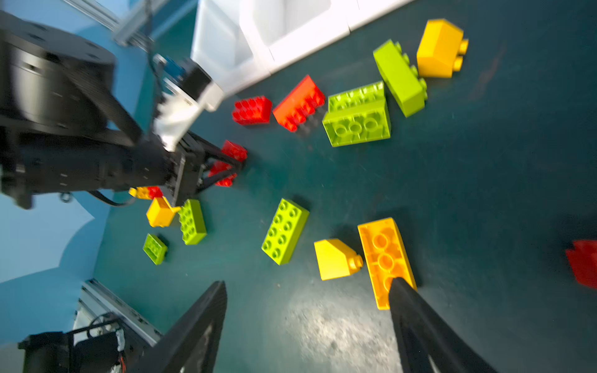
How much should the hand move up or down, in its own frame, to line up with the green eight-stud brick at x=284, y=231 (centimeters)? For the arm to point straight at the green eight-stud brick at x=284, y=231, its up/down shift in the gripper's own frame is 7.2 cm down.
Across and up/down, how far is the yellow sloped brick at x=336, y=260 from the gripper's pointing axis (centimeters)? The in-plane displacement from the gripper axis to the yellow sloped brick at x=336, y=260 amounts to 3.0 cm to the right and 6.0 cm down.
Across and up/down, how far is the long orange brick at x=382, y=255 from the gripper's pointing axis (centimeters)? Aligning the claw with the long orange brick at x=382, y=255 in the gripper's frame takes 6.8 cm to the right and 4.9 cm down.
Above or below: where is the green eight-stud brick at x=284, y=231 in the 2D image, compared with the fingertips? In the 2D image, the green eight-stud brick at x=284, y=231 is above the fingertips.
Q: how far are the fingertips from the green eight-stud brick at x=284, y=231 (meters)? Around 0.151 m to the green eight-stud brick at x=284, y=231.
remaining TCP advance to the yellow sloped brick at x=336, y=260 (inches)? Approx. 3.1 in.
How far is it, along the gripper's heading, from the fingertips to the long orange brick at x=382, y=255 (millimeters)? 73 mm from the fingertips.
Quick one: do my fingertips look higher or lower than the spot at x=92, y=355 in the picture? In the picture, the fingertips appear higher than the spot at x=92, y=355.
